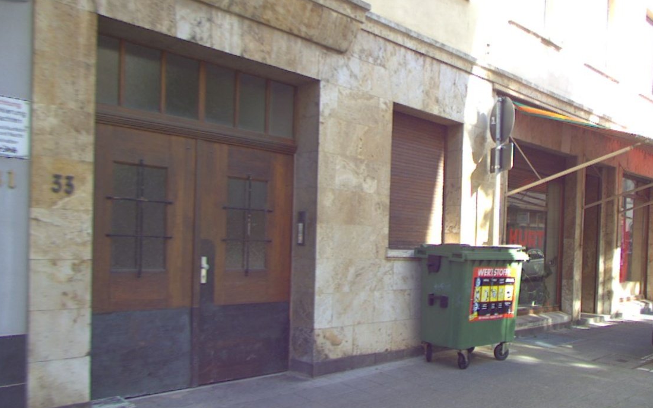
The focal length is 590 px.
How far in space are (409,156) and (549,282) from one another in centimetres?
448

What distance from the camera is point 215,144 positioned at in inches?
221

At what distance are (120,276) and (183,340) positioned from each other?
0.80 m

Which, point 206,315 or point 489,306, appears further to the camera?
point 489,306

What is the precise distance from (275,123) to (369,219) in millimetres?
1489

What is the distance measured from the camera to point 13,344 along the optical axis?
4.05 meters

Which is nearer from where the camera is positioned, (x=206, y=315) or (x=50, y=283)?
(x=50, y=283)

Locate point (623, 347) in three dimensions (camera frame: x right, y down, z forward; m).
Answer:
(4.08, 1.90, 7.76)

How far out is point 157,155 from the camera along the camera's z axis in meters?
5.19

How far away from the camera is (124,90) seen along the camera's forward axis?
502 cm

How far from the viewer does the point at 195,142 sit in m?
5.47

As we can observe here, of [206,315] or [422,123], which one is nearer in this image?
[206,315]

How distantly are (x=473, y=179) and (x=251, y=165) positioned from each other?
10.7 feet

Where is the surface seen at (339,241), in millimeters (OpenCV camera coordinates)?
(141, 375, 6087)

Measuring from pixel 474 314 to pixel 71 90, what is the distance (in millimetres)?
4380

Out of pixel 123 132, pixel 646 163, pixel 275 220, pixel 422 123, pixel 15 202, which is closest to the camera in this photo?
pixel 15 202

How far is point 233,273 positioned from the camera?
5688 millimetres

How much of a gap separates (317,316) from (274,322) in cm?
46

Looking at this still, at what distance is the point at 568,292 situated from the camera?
986 centimetres

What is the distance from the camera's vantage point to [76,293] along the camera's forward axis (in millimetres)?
4326

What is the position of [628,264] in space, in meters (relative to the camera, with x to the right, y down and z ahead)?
(7.03, 1.35, 13.25)

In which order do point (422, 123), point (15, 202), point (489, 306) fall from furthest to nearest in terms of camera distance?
point (422, 123)
point (489, 306)
point (15, 202)

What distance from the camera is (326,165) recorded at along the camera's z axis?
600cm
